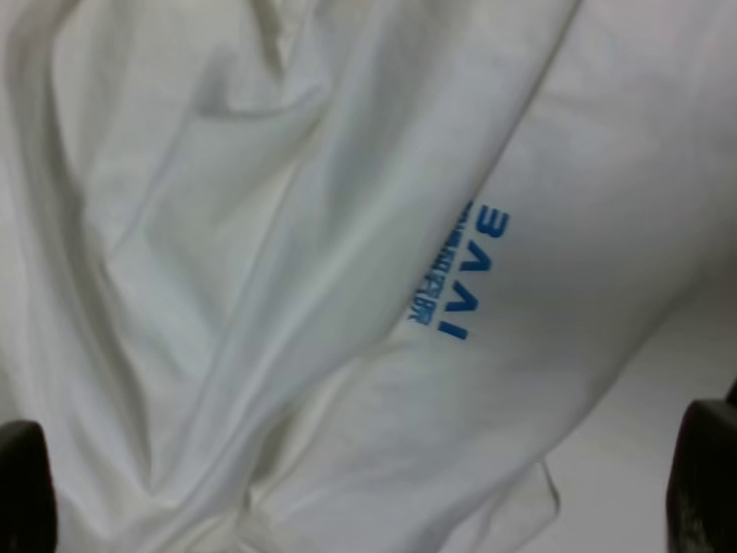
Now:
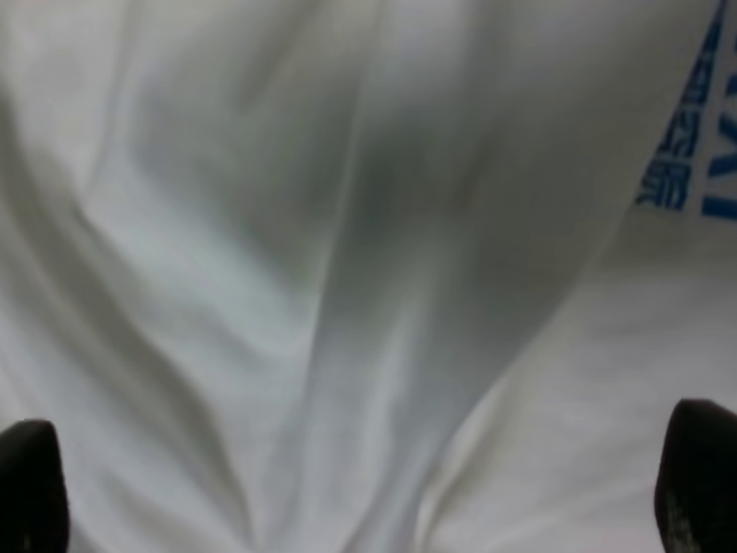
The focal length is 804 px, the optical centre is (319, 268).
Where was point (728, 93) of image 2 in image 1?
[460, 270]
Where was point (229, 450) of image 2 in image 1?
[150, 424]
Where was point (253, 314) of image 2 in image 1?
[186, 343]
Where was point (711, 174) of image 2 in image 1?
[446, 310]
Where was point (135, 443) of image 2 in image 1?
[95, 405]
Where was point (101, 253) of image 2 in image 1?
[108, 291]
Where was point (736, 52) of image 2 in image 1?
[467, 250]
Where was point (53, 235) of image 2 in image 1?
[84, 274]
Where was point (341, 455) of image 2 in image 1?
[216, 439]
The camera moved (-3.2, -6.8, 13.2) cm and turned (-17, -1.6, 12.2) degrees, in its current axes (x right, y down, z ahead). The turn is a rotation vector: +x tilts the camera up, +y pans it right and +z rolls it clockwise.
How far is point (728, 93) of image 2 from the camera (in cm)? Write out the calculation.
Same point in image 1: (460, 270)
Lens distortion: small
With the camera's turn undone = (460, 270) rotated by (17, 1.6, -12.2) degrees = (462, -9)
Disparity in x = 462 − 728 = -266 px
Pixels from centre = 462 − 319 = 143 px
Depth = (focal length × move right − pixels from centre × move ahead) ÷ disparity = (804 × (-3.2) − 143 × 13.2) ÷ (-266) = (-2572.8 − 1887.6) ÷ (-266) = -4460.4 ÷ (-266) = 16.8 cm
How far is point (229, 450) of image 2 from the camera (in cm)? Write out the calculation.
Same point in image 1: (150, 424)
Lens distortion: small
With the camera's turn undone = (150, 424) rotated by (17, 1.6, -12.2) degrees = (187, 214)
Disparity in y = 214 − 450 = -236 px
Pixels from centre = 214 − 268 = -54 px
Depth = (focal length × move down − pixels from centre × move ahead) ÷ disparity = (804 × (-6.8) − (-54) × 13.2) ÷ (-236) = (-5467.2 − (-712.8)) ÷ (-236) = -4754.4 ÷ (-236) = 20.1 cm
